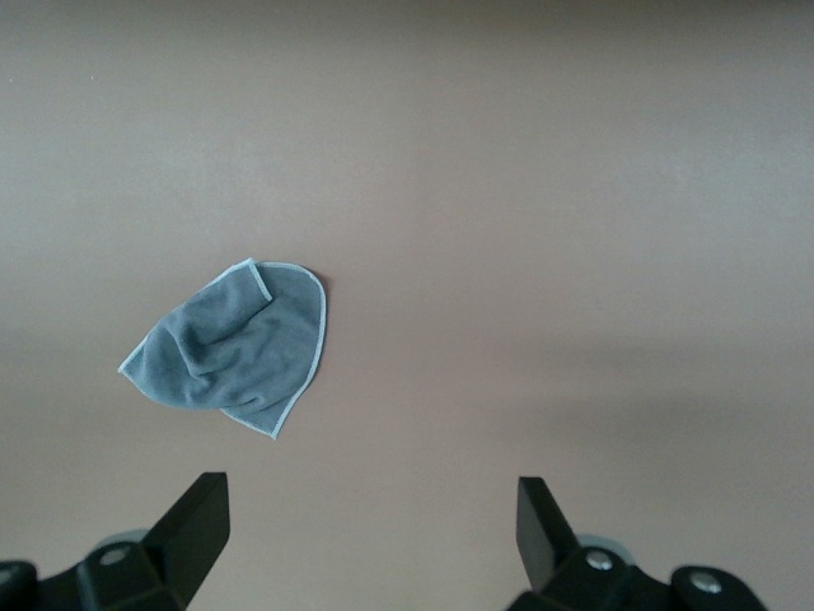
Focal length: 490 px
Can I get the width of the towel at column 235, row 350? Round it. About 18 centimeters, judging by the image.
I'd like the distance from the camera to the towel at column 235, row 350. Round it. I'd say 58 centimeters.
